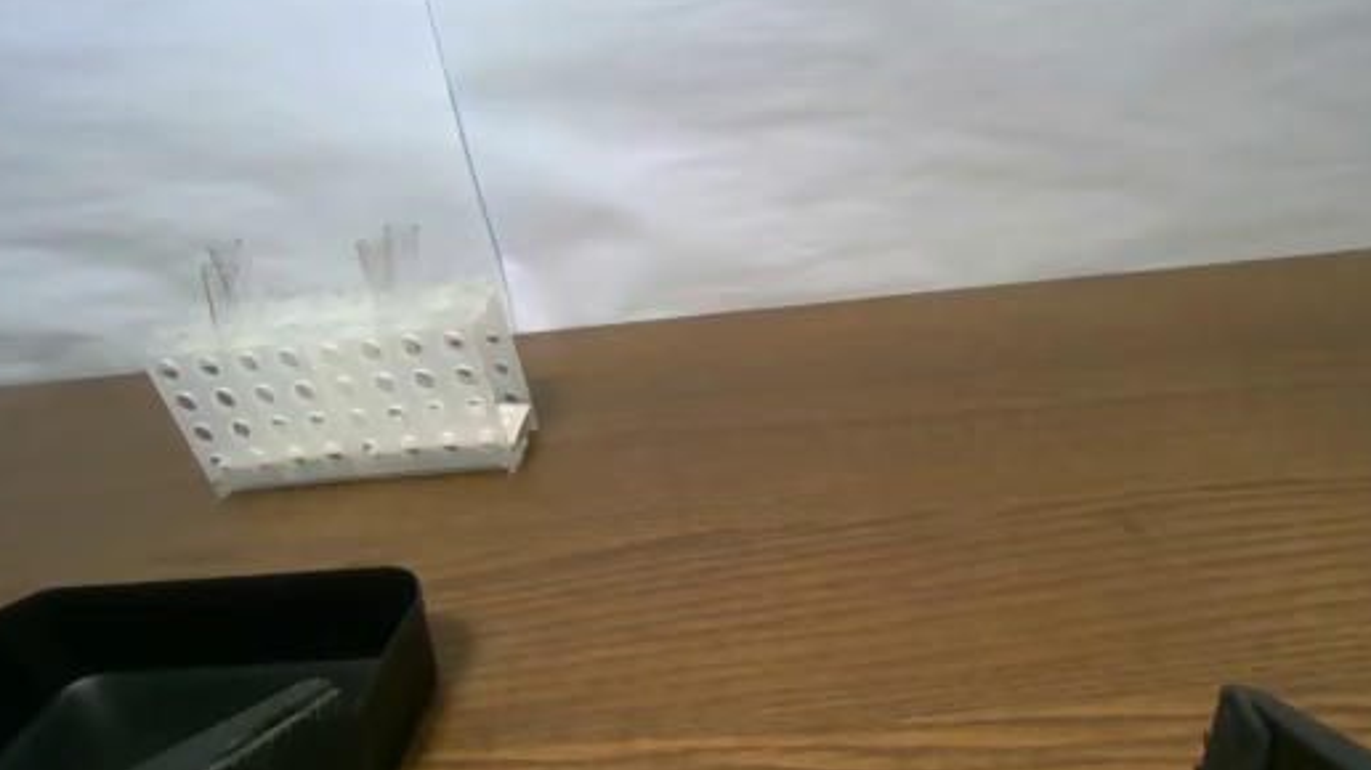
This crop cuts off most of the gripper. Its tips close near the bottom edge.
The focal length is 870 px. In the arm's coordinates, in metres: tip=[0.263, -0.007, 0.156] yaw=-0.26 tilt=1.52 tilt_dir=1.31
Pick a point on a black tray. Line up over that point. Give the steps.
Black tray: pixel (189, 704)
Going straight down, the gripper lands: below the image
Offset right in the image ≈ -0.260 m
Offset up in the image ≈ 0.176 m
Image right, in the arm's axes = (cos(yaw), sin(yaw)) = (cos(-0.26), sin(-0.26)) = (0.966, -0.257)
Image up, in the arm's axes = (-sin(yaw), cos(yaw)) = (0.257, 0.966)
Move = offset right × image right + offset up × image up = -0.260 × (0.966, -0.257) + 0.176 × (0.257, 0.966) = (-0.206, 0.237) m
New position = tip + move = (0.263, -0.007) + (-0.206, 0.237) = (0.057, 0.230) m
Length of the move = √((-0.206)² + 0.237²) = 0.314 m
Already lined up (within 0.02 m)? 0.314 ≥ 0.02, so no
